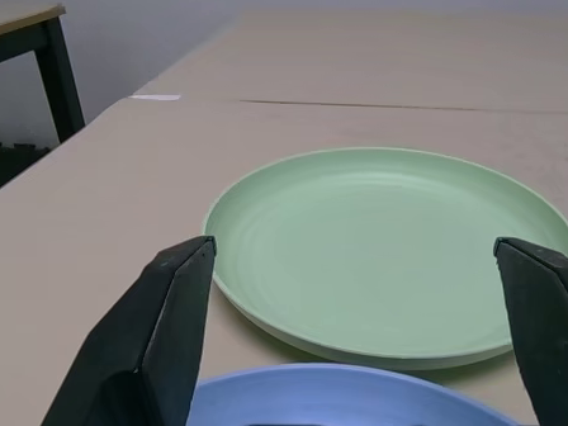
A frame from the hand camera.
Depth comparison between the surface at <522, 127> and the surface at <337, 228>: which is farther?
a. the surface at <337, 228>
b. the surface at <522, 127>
b
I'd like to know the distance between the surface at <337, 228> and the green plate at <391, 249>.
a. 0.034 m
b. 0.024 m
a
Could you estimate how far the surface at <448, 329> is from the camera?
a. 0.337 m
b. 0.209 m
b
